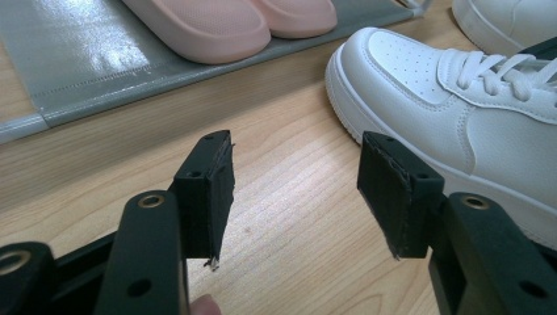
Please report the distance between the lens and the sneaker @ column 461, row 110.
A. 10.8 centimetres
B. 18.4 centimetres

B. 18.4 centimetres

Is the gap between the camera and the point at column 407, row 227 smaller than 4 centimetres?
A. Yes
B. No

B. No

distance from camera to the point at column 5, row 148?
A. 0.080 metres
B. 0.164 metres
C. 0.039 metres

B. 0.164 metres

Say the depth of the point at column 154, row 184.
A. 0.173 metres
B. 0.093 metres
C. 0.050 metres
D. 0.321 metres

A. 0.173 metres

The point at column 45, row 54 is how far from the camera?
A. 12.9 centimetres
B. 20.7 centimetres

B. 20.7 centimetres

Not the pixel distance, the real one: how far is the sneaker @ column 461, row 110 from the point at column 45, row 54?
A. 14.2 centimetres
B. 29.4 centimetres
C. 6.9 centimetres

B. 29.4 centimetres

